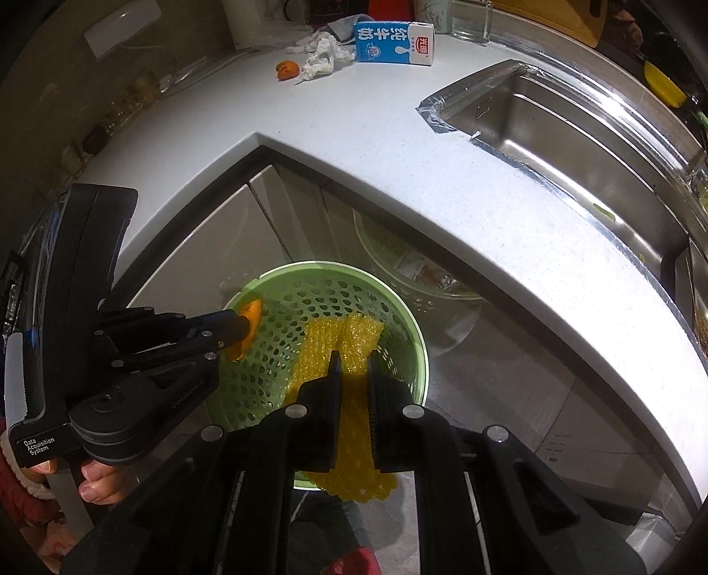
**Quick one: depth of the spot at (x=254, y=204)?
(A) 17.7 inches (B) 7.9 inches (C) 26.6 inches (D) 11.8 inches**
(D) 11.8 inches

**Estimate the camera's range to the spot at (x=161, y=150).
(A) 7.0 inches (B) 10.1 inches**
(B) 10.1 inches

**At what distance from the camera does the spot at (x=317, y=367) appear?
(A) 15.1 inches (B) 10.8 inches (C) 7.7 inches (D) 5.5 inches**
(D) 5.5 inches

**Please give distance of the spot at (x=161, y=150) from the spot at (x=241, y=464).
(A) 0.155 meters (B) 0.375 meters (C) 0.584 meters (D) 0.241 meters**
(B) 0.375 meters

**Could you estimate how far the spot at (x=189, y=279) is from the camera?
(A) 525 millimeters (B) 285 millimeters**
(B) 285 millimeters

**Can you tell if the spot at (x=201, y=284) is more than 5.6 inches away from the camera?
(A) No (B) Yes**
(B) Yes

